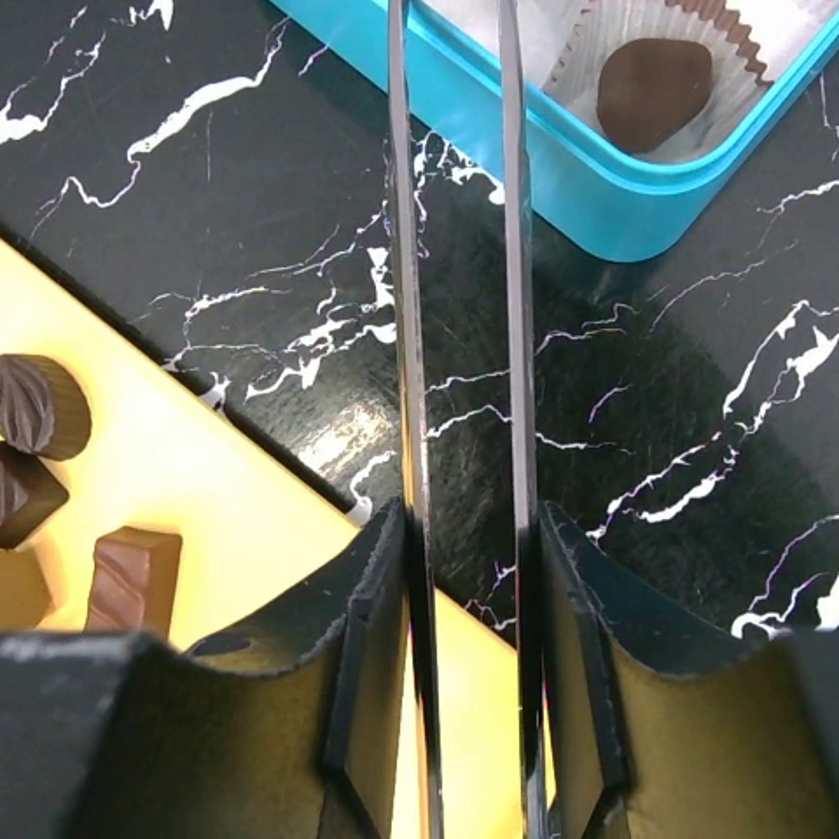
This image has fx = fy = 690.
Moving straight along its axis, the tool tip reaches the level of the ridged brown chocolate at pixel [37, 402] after 5.5 centimeters.
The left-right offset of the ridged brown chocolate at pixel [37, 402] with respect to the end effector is 13.0 centimeters left.
